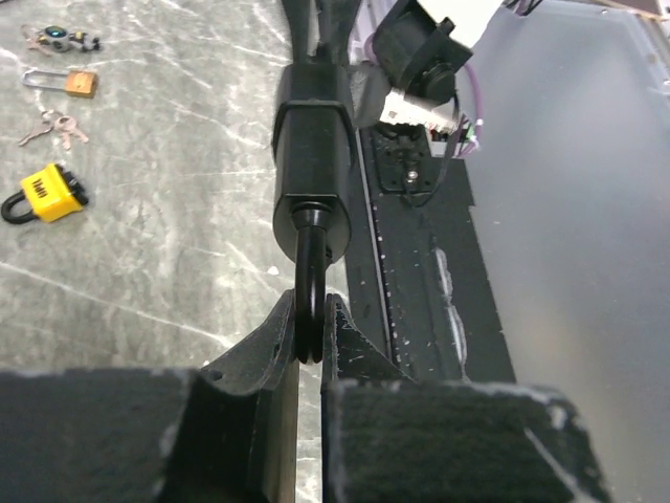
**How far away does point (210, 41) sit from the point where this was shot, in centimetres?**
Around 51.5 cm.

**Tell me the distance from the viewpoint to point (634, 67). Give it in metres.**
About 0.651 m from the camera.

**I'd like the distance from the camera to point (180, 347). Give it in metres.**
0.360 m from the camera.

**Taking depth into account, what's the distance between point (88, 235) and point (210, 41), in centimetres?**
Looks like 29.3 cm.

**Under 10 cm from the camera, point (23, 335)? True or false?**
False

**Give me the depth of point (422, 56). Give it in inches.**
It's 14.5 in away.

